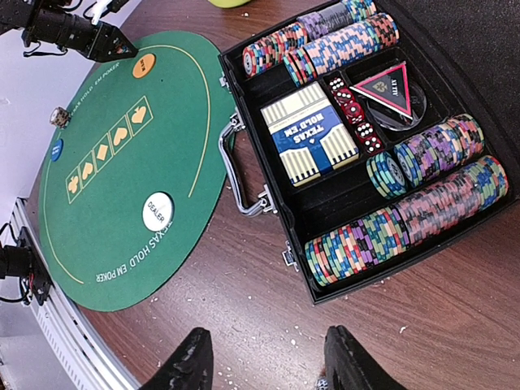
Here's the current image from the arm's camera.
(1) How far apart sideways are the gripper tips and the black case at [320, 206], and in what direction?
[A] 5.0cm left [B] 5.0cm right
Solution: [B] 5.0cm right
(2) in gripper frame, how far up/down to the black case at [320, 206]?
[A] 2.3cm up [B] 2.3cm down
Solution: [B] 2.3cm down
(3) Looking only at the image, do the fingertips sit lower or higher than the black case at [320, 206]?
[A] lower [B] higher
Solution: [A] lower
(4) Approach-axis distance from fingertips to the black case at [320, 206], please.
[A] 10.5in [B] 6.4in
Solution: [B] 6.4in
